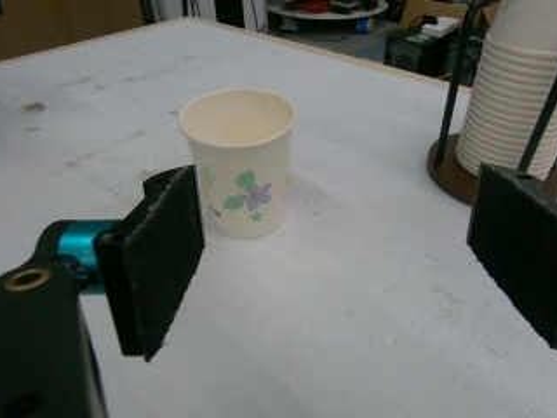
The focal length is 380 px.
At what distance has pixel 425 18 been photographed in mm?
1685

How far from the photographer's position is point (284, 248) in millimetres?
254

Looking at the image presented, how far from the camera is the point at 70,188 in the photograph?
0.316 metres

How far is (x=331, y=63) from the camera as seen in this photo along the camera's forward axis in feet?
1.683

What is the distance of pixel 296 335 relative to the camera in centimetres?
20.5

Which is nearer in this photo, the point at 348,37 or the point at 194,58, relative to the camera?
the point at 194,58

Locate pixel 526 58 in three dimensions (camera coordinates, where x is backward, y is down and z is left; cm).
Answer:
(-22.6, -9.5, -15.6)

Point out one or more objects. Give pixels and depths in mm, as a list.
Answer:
- cup (239, 161): 214 mm

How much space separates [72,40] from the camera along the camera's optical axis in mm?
1750

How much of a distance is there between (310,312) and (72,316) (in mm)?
168

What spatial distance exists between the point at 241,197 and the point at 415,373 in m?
0.137

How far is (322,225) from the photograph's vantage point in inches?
10.59

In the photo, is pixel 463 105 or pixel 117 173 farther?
pixel 463 105

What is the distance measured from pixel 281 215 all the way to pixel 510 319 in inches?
6.06

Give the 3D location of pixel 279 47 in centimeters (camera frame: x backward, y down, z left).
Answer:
(-57.0, -24.3, -0.2)

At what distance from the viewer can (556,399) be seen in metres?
0.169

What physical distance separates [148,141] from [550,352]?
13.80 inches

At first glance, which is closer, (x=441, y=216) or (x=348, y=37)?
(x=441, y=216)
